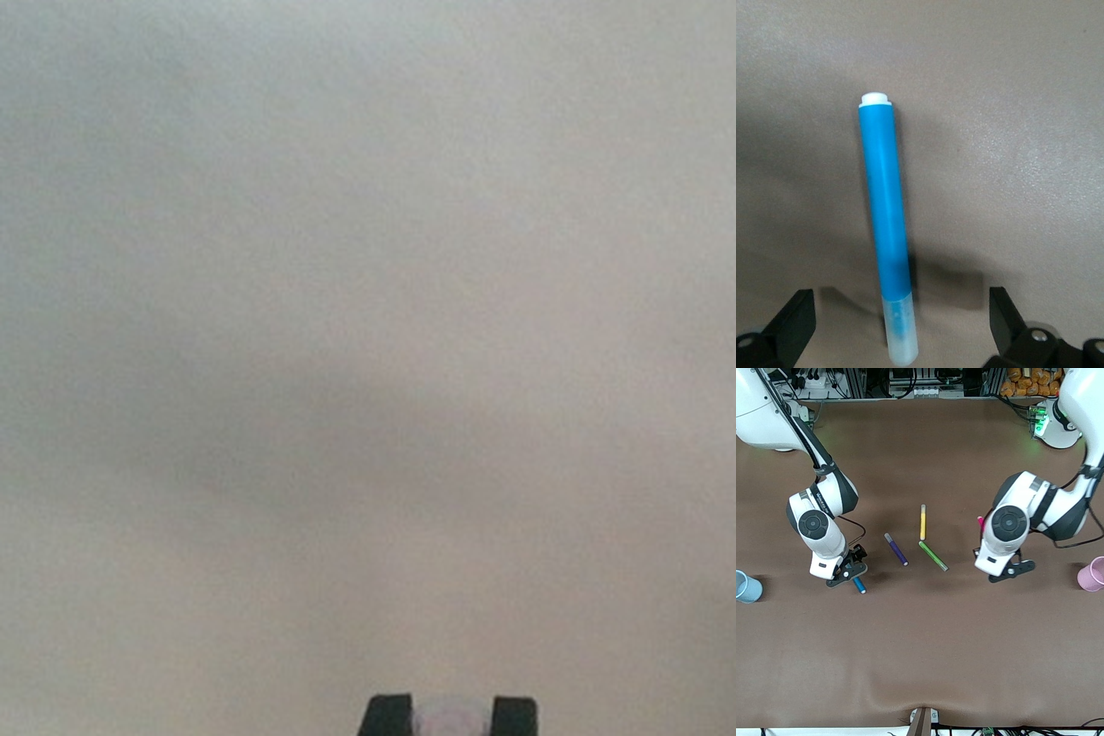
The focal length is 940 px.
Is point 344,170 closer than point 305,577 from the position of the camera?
Yes

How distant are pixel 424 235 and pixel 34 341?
0.127m

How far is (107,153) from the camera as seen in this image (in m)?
0.278

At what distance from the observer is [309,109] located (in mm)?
256

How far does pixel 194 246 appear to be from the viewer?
0.277m

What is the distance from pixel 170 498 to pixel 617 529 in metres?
0.137

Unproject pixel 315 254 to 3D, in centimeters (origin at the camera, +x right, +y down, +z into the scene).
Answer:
(-1.4, -3.1, 26.5)

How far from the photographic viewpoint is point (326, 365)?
0.272 meters

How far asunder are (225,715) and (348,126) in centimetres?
19.3

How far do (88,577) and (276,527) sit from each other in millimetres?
71

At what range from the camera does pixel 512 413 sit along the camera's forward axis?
25.7 centimetres

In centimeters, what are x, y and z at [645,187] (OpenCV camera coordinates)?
(7.0, -4.6, 23.2)

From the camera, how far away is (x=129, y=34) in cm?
26.8

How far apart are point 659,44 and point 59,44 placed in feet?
0.530

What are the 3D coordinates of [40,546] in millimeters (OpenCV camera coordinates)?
(-105, 59, 319)

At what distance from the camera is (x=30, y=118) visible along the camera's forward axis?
0.283 meters

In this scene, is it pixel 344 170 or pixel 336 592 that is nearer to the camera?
pixel 344 170

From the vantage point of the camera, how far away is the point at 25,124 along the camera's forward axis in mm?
284

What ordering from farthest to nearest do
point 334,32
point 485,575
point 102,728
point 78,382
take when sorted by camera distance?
point 102,728 > point 78,382 > point 485,575 > point 334,32

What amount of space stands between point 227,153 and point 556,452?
0.121 m

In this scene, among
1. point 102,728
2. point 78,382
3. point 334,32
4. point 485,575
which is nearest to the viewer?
point 334,32

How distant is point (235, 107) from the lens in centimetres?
26.3

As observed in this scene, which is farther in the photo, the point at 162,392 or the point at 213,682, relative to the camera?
the point at 213,682
